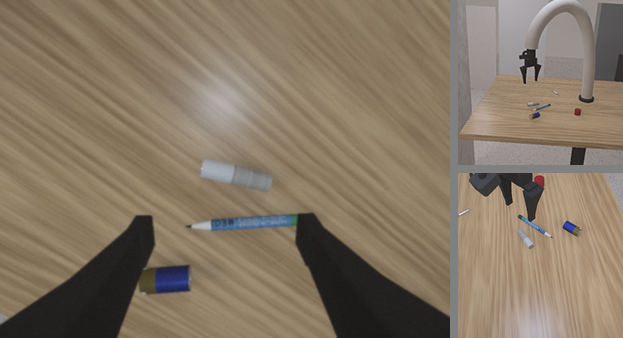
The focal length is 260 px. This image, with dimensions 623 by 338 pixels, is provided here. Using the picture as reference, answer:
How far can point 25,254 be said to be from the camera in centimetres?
27.7

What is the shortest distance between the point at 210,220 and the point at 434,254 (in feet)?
0.810

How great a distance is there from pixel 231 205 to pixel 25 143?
0.202m

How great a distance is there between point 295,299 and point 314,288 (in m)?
0.026

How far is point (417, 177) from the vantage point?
26.0 cm

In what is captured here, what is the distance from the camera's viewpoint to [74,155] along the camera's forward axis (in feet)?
0.803

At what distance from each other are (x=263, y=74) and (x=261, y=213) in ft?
0.437

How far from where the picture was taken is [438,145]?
250 millimetres

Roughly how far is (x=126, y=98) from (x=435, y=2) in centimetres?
26.6

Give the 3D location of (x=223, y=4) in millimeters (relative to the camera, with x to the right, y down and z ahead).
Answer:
(-1, -131, 210)

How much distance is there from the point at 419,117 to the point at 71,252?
367 mm

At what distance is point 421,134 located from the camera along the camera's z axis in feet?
0.809

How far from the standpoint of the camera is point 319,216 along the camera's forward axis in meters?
0.271

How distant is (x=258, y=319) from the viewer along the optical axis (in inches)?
12.27

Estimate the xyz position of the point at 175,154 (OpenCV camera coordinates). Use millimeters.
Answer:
(-46, -14, 247)

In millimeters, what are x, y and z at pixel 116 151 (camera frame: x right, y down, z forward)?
(-101, -16, 245)

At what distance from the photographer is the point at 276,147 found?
24.7cm

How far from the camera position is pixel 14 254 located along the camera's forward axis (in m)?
0.276
